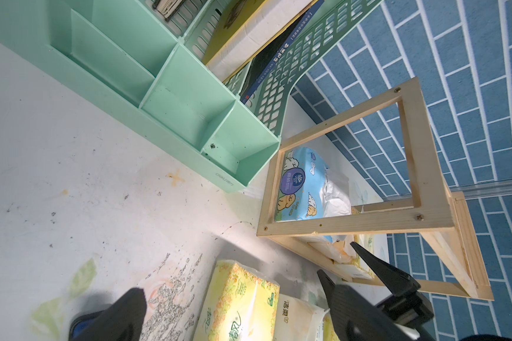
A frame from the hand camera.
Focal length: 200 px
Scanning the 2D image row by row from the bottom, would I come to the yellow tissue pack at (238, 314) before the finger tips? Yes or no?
yes
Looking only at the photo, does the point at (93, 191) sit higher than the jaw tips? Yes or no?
yes
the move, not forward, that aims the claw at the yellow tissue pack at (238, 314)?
left by 0.1 centimetres, down by 15.2 centimetres
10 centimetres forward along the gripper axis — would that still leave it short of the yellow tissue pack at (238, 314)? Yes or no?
no
